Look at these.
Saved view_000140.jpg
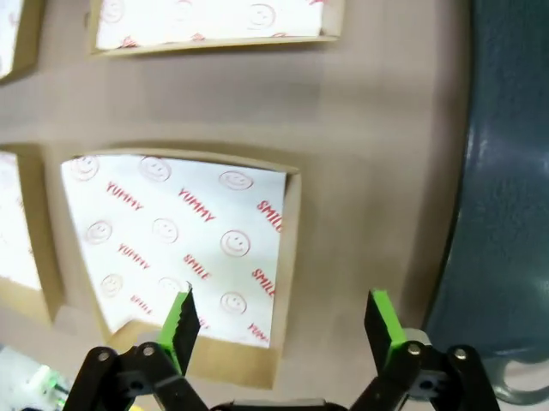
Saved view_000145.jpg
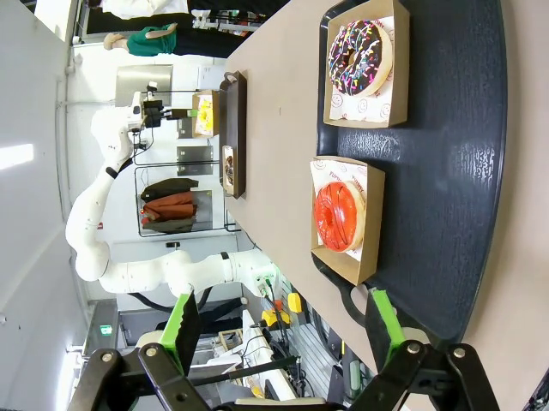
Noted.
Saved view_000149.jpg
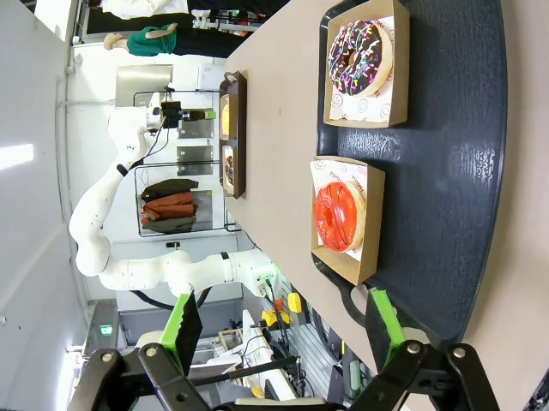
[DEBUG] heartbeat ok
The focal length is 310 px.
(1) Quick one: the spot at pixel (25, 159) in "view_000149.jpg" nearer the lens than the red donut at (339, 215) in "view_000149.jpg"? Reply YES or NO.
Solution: NO
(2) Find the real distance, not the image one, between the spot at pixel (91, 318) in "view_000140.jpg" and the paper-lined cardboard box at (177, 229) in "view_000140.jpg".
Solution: 5.4 inches
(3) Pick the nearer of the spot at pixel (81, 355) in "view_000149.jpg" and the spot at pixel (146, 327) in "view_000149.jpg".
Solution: the spot at pixel (81, 355) in "view_000149.jpg"
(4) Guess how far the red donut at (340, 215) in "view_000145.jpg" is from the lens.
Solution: 14.8 inches
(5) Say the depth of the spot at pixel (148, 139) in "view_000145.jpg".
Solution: 148.8 inches
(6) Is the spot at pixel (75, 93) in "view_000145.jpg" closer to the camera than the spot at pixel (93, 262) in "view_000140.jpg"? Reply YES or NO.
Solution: NO
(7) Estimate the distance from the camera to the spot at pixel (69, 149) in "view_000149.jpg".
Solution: 131.9 inches
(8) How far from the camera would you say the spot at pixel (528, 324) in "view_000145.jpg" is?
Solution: 7.1 inches
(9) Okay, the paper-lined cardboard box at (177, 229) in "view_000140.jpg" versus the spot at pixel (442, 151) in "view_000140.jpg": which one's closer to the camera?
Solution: the spot at pixel (442, 151) in "view_000140.jpg"
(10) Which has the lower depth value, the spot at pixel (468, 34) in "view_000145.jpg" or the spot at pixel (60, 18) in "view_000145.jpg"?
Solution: the spot at pixel (468, 34) in "view_000145.jpg"
